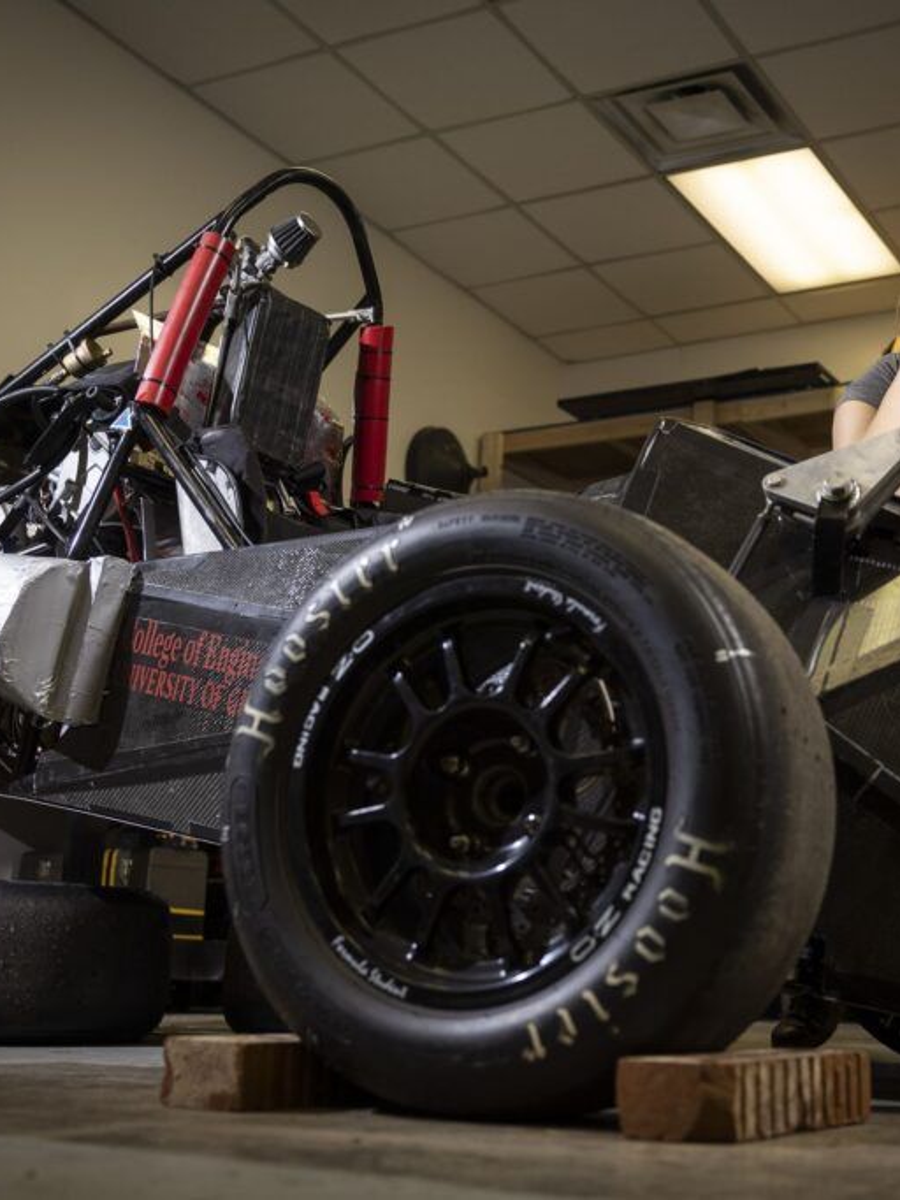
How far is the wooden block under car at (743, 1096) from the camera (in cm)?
121.2
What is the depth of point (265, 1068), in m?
1.411
